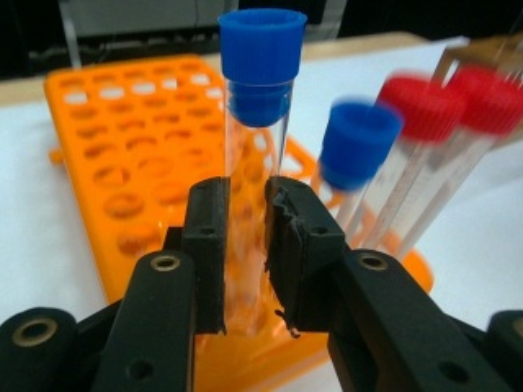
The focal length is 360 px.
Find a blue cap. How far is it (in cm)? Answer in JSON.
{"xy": [365, 124], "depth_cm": 8.3}
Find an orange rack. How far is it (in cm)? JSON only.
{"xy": [138, 110], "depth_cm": 22.5}
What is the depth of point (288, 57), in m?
0.055
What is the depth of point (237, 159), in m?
0.068
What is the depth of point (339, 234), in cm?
7.3
